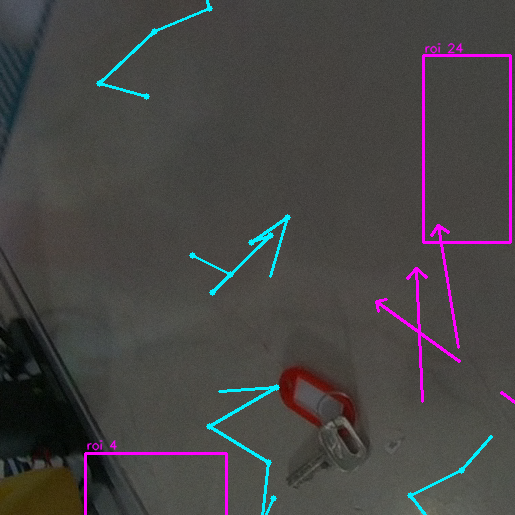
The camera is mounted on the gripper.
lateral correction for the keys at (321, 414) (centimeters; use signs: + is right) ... 0.3
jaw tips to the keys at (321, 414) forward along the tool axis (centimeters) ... 13.8
